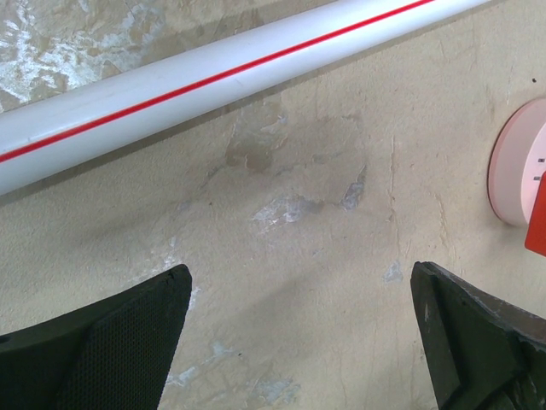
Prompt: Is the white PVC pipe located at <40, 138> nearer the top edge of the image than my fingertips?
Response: Yes.

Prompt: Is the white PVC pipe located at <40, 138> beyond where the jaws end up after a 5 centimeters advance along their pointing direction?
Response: No.

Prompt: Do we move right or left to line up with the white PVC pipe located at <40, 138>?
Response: Left.

